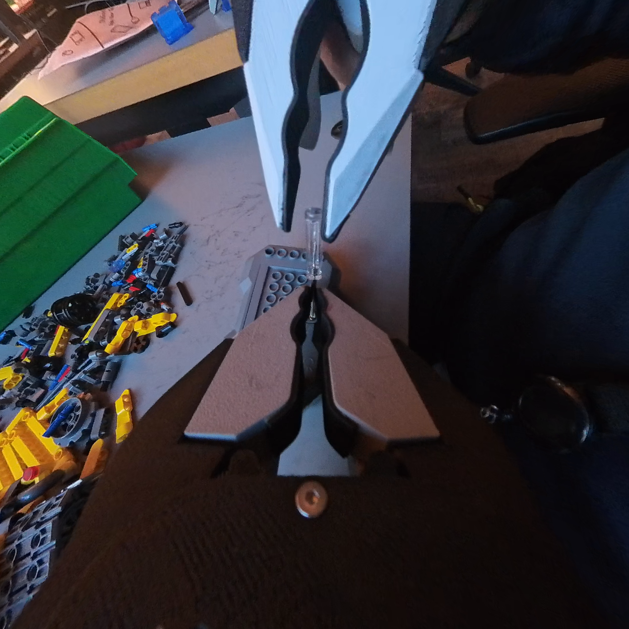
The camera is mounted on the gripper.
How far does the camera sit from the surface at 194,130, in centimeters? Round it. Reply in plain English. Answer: The camera is separated from the surface at 194,130 by 44 centimeters.
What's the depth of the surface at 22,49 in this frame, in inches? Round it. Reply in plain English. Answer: Measured from the camera, the surface at 22,49 is 51 inches away.
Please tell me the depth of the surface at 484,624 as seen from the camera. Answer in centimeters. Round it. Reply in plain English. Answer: The z-distance from the camera to the surface at 484,624 is 4 centimeters.
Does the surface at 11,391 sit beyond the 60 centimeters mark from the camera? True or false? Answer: False
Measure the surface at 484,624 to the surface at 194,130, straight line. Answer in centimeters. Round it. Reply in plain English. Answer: The vector from the surface at 484,624 to the surface at 194,130 has a length of 57 centimeters.
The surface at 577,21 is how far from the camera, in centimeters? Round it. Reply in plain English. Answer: Looking through the camera, the surface at 577,21 is about 17 centimeters away.
